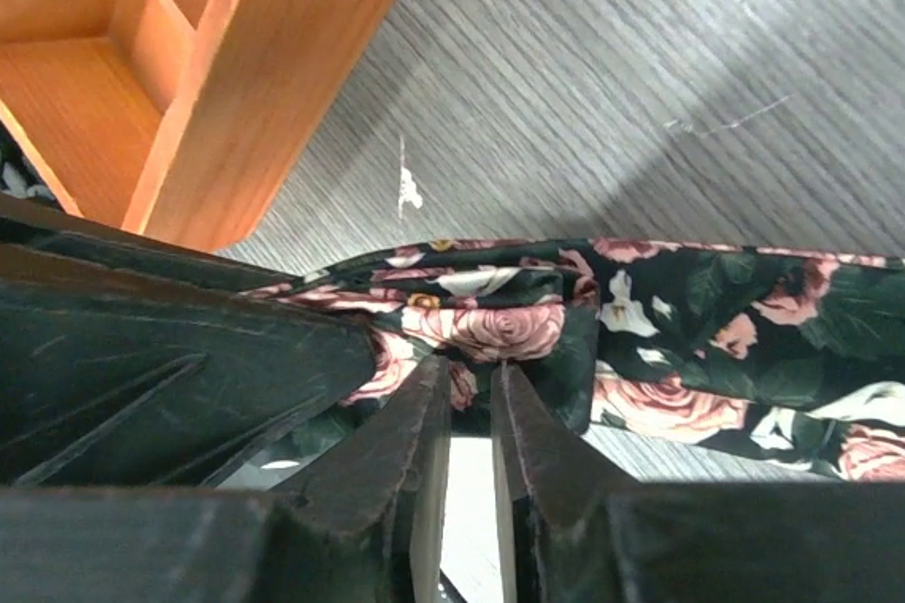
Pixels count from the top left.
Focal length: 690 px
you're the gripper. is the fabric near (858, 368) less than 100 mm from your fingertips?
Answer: Yes.
